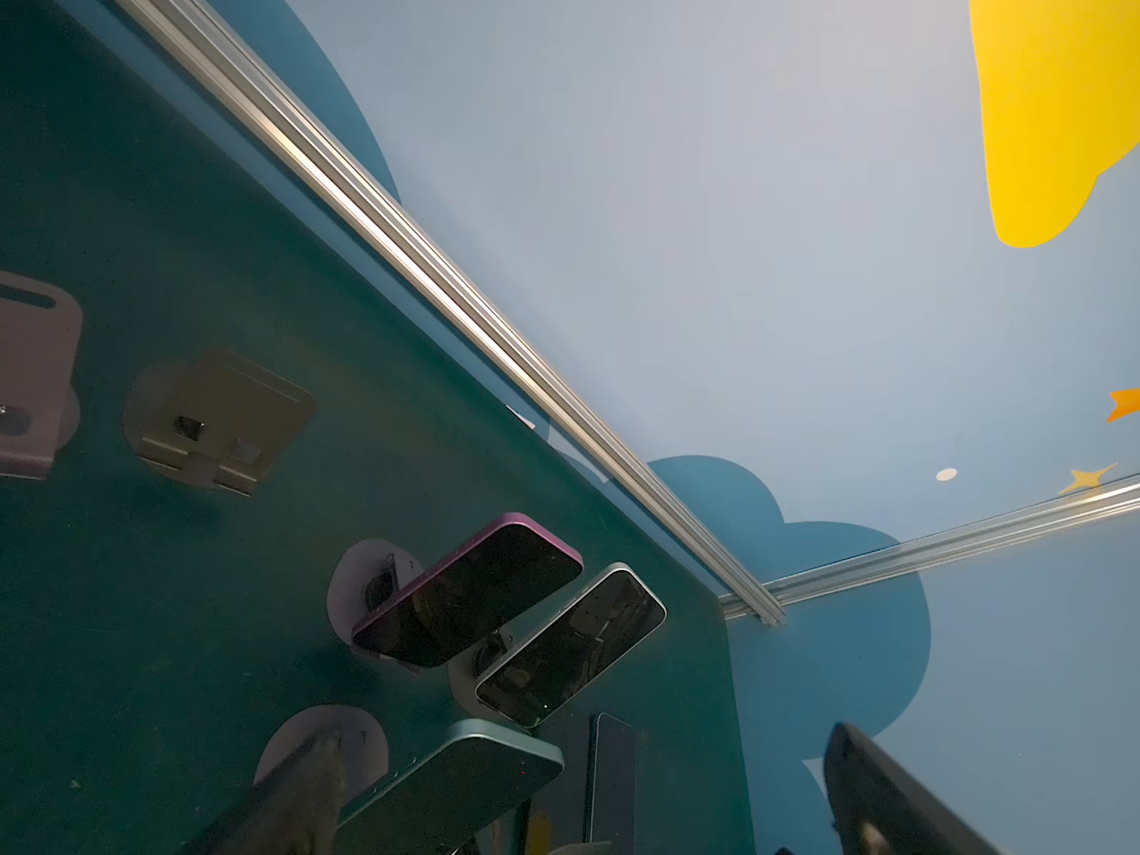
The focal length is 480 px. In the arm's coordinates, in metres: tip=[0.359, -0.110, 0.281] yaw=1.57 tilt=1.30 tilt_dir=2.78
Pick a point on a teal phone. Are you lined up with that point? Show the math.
Teal phone: pixel (439, 799)
Going straight down, the gripper lands at: (128, 830)
Gap right in the picture ≈ 0.074 m
Gap up in the picture ≈ 0.007 m
Picture right, in the arm's axes = (cos(yaw), sin(yaw)) = (cos(1.57), sin(1.57)) = (0.001, 1.000)
Picture up, in the arm's axes = (-sin(yaw), cos(yaw)) = (-1.000, 0.001)
Move = gap right · picture right + gap up · picture up = 0.074 · (0.001, 1.000) + 0.007 · (-1.000, 0.001) = (-0.007, 0.074) m
Target = tip + move = (0.359, -0.110) + (-0.007, 0.074) = (0.352, -0.036) m
Length of the move = √((-0.007)² + 0.074²) = 0.074 m
Lined up (within 0.02 m)? 0.074 ≥ 0.02, so no
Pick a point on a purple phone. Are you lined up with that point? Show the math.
Purple phone: pixel (515, 562)
Going straight down, the gripper lands at: (128, 830)
Gap right in the picture ≈ 0.090 m
Gap up in the picture ≈ 0.115 m
Picture right, in the arm's axes = (cos(yaw), sin(yaw)) = (cos(1.57), sin(1.57)) = (0.001, 1.000)
Picture up, in the arm's axes = (-sin(yaw), cos(yaw)) = (-1.000, 0.001)
Move = gap right · picture right + gap up · picture up = 0.090 · (0.001, 1.000) + 0.115 · (-1.000, 0.001) = (-0.115, 0.090) m
Target = tip + move = (0.359, -0.110) + (-0.115, 0.090) = (0.244, -0.020) m
Length of the move = √((-0.115)² + 0.090²) = 0.146 m
Lined up (within 0.02 m)? 0.146 ≥ 0.02, so no
